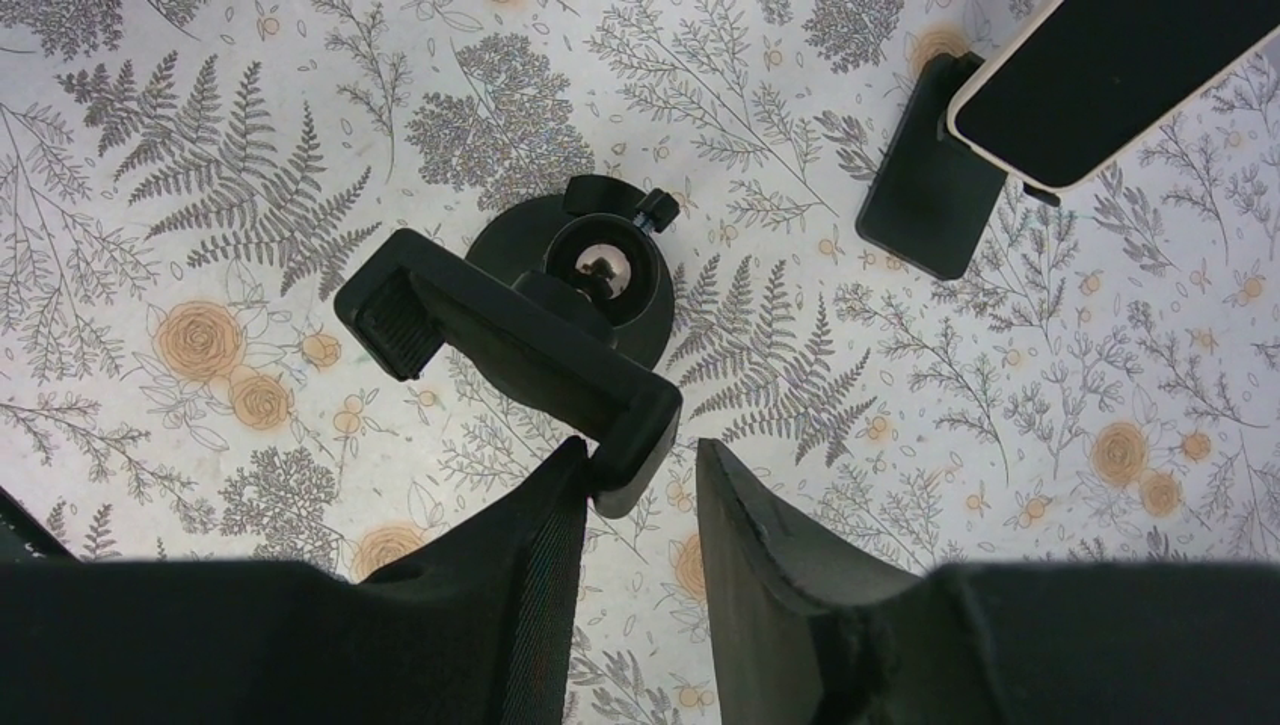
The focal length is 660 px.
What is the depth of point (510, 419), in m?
0.346
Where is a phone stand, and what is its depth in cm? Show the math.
Location: (935, 188)
Opposite edges: (893, 138), (1001, 186)
Apparent size = sqrt((1001 - 893)^2 + (186 - 138)^2) = 118 px
Actual size: about 7.0 cm
Distance = focal length * actual size / apparent size = 660 * 7.0 / 118 = 39.2 cm
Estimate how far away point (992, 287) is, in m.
0.384
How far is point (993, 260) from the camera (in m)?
0.384
